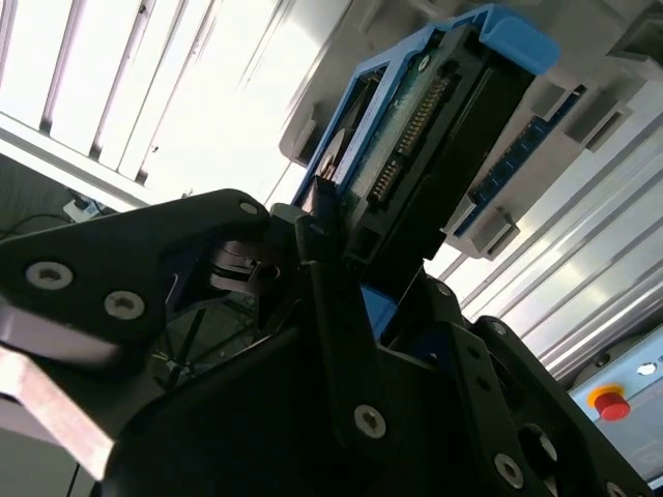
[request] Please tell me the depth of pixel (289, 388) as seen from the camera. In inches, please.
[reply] about 2.8 inches
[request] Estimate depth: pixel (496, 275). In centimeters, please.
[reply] about 39.4 centimeters
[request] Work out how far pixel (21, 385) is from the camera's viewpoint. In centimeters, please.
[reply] about 6.4 centimeters
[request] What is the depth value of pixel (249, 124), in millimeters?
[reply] about 323 millimeters
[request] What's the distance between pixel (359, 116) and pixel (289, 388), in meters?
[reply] about 0.147 meters
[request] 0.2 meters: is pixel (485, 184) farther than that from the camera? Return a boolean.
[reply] true
